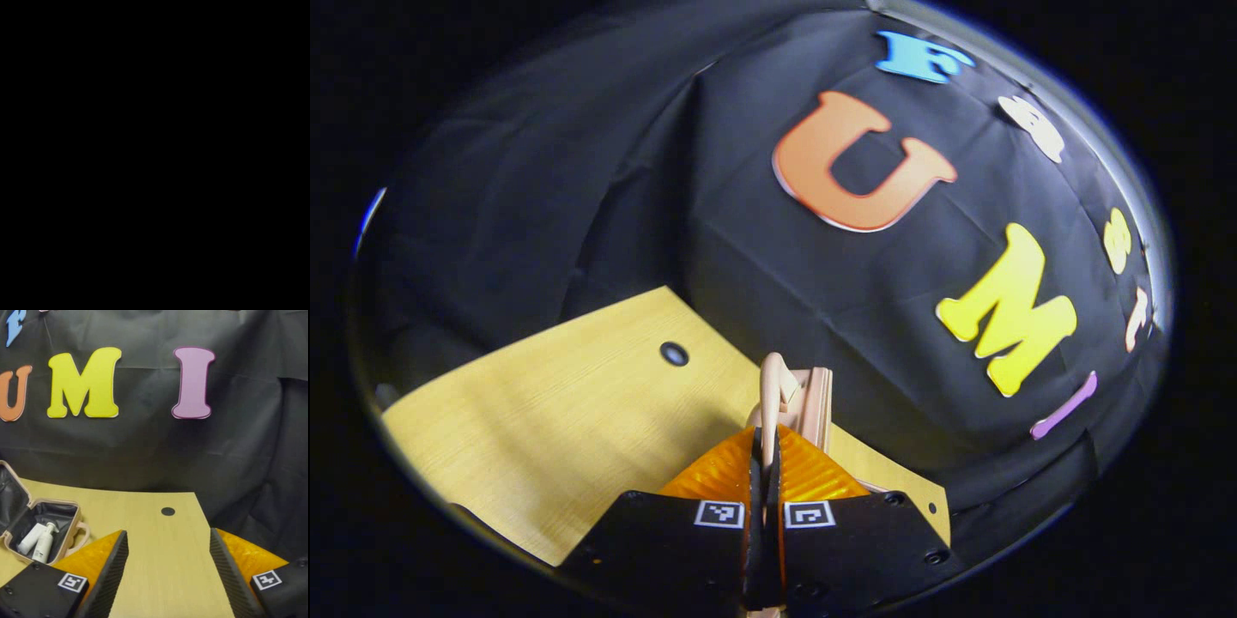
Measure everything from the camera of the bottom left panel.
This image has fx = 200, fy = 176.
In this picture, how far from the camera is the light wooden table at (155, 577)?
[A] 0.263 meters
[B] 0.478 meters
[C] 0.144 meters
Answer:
B
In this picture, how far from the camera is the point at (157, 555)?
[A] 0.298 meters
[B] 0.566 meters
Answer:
B
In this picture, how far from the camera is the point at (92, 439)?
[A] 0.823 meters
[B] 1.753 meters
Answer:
A
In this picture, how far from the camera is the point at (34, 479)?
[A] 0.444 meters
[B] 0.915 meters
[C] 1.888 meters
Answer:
B
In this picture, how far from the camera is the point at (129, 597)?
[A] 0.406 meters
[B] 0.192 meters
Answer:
A
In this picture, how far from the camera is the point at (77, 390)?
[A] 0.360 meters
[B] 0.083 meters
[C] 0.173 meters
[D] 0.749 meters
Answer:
D
